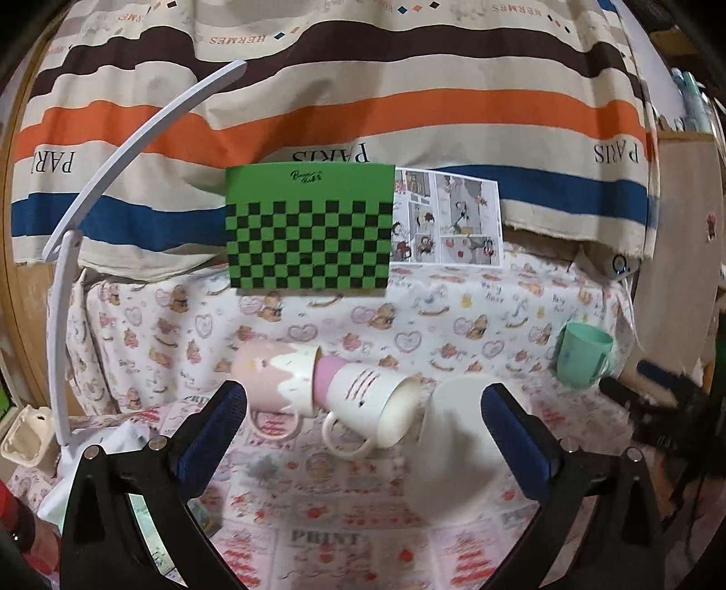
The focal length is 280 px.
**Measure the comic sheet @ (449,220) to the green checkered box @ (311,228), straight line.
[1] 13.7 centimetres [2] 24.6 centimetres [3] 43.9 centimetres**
2

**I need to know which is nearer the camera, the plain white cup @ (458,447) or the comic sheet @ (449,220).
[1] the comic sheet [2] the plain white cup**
2

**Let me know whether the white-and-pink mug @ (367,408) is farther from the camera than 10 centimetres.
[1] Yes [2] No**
1

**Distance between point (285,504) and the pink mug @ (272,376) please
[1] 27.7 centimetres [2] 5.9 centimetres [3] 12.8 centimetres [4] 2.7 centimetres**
3

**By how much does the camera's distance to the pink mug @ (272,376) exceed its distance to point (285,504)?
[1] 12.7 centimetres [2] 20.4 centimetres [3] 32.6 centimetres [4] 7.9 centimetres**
4

